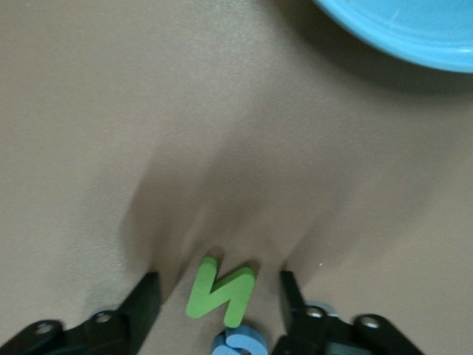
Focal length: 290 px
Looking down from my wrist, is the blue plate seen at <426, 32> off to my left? No.
